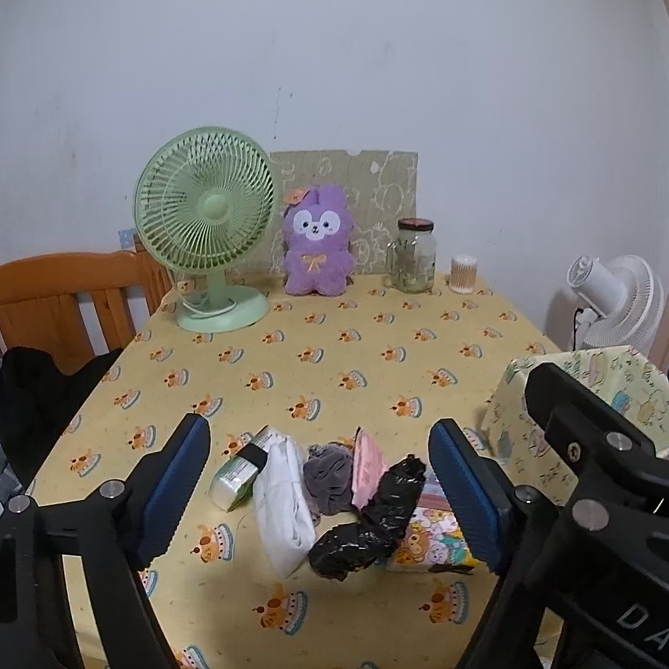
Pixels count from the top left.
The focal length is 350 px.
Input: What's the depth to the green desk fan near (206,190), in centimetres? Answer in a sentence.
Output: The z-distance from the camera to the green desk fan near (206,190) is 44.1cm.
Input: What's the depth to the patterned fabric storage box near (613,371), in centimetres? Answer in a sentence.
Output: The z-distance from the camera to the patterned fabric storage box near (613,371) is 29.3cm.
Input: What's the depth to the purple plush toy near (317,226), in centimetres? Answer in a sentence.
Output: The z-distance from the camera to the purple plush toy near (317,226) is 66.0cm.
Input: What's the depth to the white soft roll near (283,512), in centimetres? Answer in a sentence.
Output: The z-distance from the camera to the white soft roll near (283,512) is 20.6cm.
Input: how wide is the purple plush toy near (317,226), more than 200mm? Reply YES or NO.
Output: NO
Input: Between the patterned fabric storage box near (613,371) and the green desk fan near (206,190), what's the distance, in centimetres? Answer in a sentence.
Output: The real-world distance between the patterned fabric storage box near (613,371) and the green desk fan near (206,190) is approximately 56.5cm.
